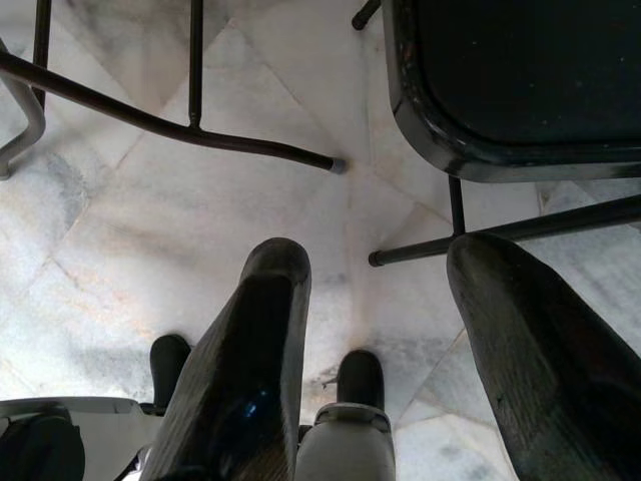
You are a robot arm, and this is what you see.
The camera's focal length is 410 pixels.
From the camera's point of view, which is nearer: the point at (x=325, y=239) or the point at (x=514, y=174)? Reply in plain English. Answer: Comparing how far the point at (x=325, y=239) and the point at (x=514, y=174) are from the camera, the nearer is the point at (x=514, y=174).
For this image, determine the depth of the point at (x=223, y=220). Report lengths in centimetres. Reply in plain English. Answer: From the viewpoint of this photo, the point at (x=223, y=220) is 67.1 cm away.
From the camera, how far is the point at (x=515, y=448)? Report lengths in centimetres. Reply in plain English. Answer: The distance between the lens and the point at (x=515, y=448) is 7.1 cm.
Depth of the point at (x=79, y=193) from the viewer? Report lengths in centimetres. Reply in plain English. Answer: The z-distance from the camera to the point at (x=79, y=193) is 70.4 cm.
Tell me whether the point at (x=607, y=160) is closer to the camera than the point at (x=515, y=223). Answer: yes
